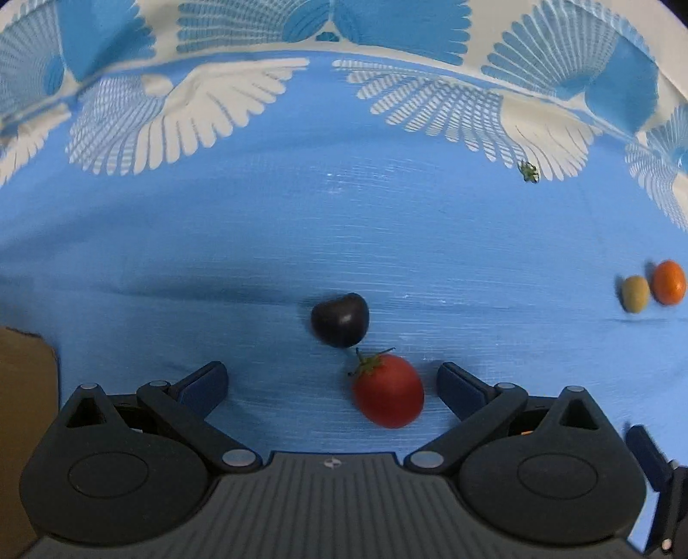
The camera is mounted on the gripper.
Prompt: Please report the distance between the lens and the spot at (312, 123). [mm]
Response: 203 mm.

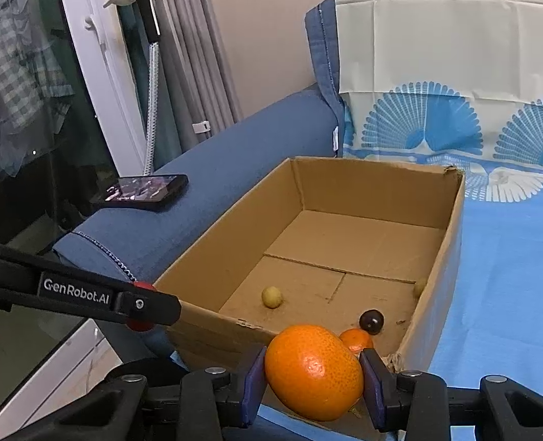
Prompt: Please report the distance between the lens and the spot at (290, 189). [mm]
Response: 631 mm.

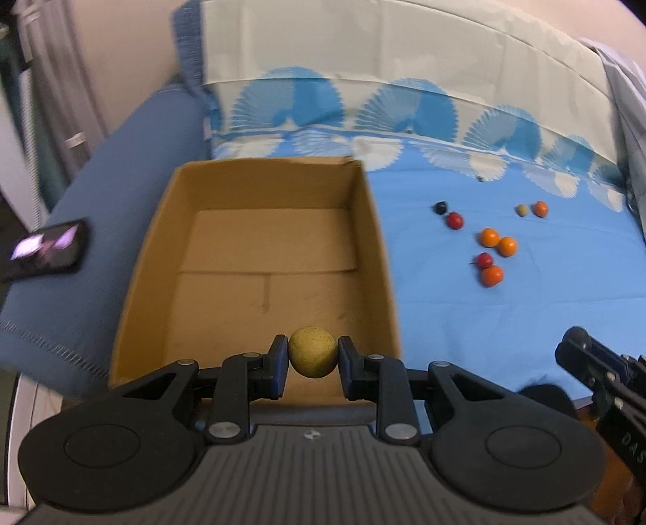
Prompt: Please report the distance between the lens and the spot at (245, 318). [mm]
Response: 387 mm.

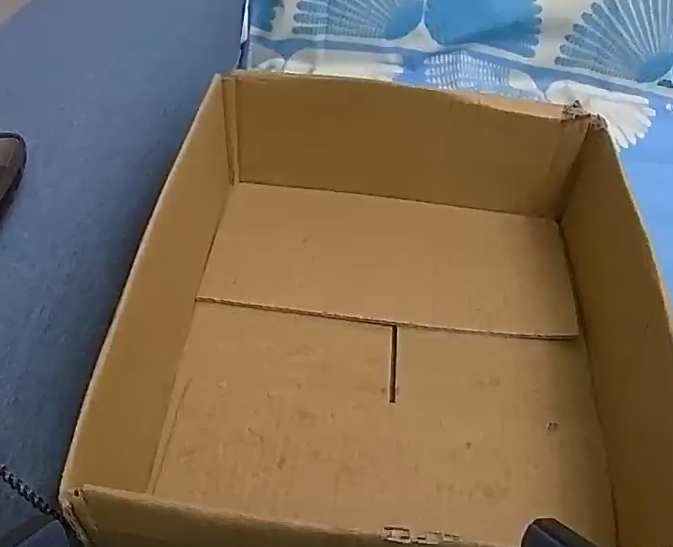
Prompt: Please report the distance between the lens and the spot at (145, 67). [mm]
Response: 487 mm.

